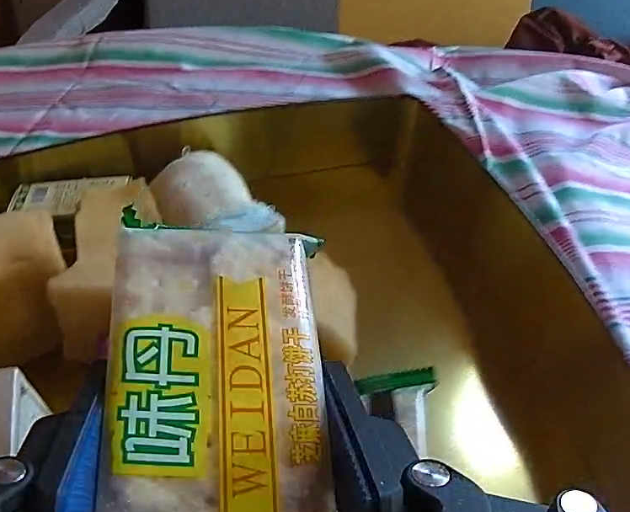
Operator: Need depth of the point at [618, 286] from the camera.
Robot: 27.9 centimetres
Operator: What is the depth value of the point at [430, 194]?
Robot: 31.6 centimetres
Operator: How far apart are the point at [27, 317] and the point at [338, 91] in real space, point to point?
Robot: 31.1 centimetres
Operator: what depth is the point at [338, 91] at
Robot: 41.7 centimetres
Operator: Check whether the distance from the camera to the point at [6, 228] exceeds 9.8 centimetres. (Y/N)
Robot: Y
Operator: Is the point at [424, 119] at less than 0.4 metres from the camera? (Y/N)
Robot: Y
